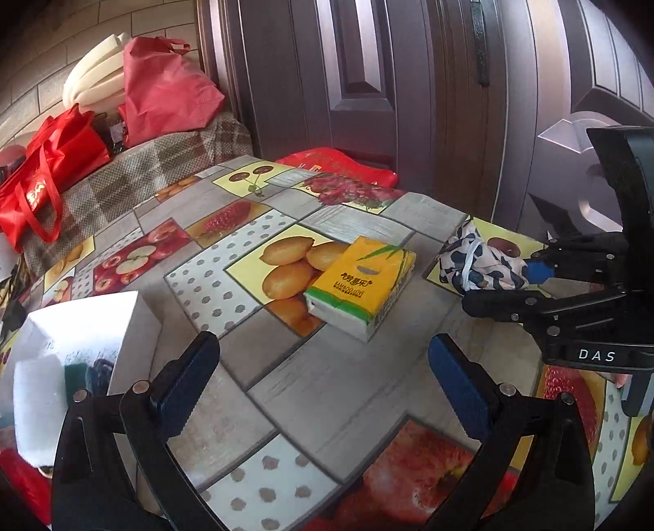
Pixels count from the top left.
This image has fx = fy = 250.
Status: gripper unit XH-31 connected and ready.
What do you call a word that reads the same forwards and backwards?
It is called a palindrome.
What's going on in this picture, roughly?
Black gripper arms reach over a table covered in a fruit-and-tile print cloth, with a small pack and a white box on it, red bags behind it and a dark door in the background.
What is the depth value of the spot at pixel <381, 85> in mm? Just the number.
477
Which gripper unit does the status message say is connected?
The connected gripper unit is XH-31.
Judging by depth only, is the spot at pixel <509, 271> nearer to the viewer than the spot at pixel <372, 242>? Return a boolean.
True
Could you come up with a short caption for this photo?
A small yellow and green pack sits on a fruit-patterned tablecloth between robot grippers.
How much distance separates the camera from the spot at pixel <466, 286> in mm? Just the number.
138
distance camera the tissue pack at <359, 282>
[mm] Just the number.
171
